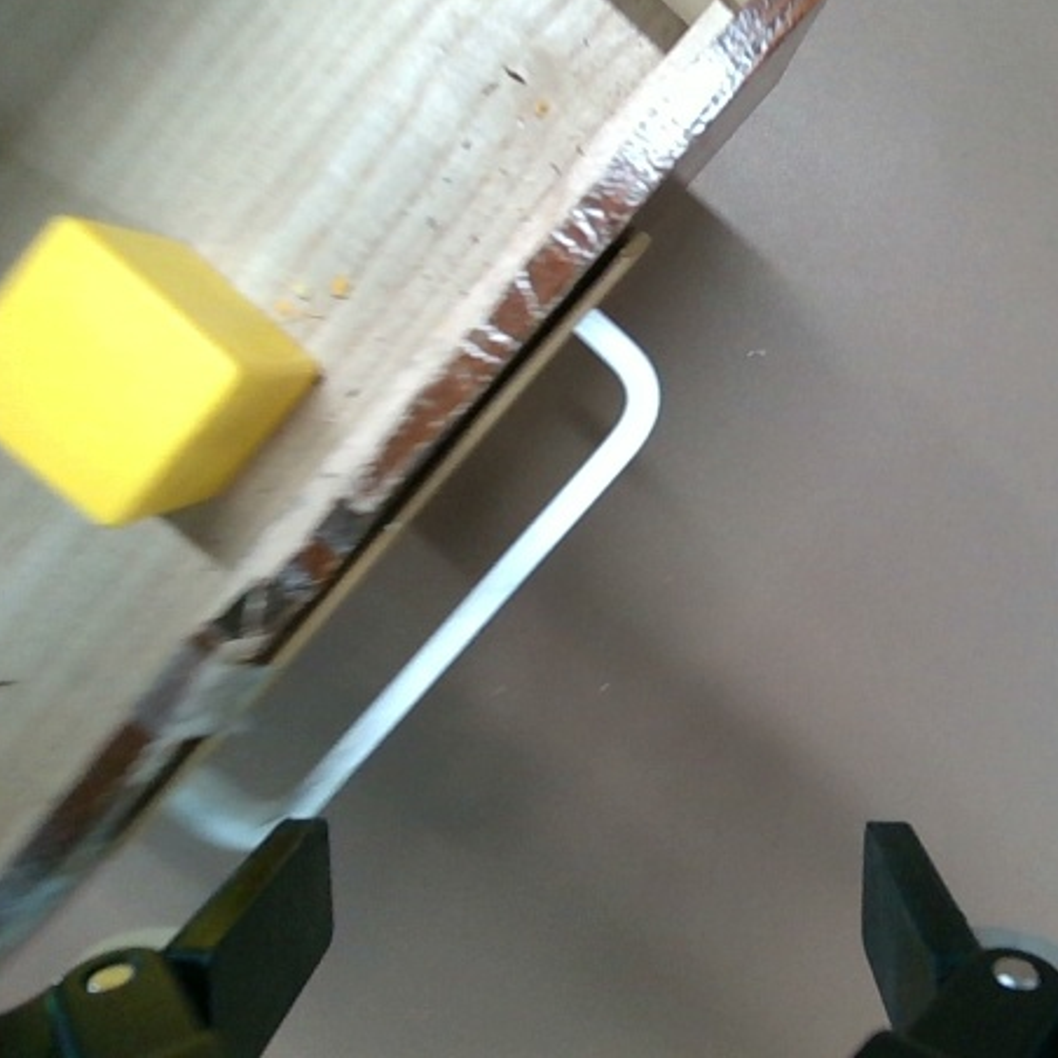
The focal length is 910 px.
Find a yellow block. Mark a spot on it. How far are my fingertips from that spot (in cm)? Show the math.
Where the fingertips would meet: at (598, 849), depth: about 16.4 cm
Yellow block: at (115, 366), depth: about 19.5 cm
Ahead = object depth - fingertip depth = 19.5 - 16.4 = 3.1 cm
Right of the fingertips: about -10.7 cm
Down from the fingertips: about -9.3 cm
Total distance = sqrt(ahead^2 + right^2 + down^2) = sqrt(3.1^2 + (-10.7)^2 + (-9.3)^2) = 14.5 cm
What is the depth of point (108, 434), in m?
0.198
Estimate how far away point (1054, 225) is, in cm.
35.3
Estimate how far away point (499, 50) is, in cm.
23.3
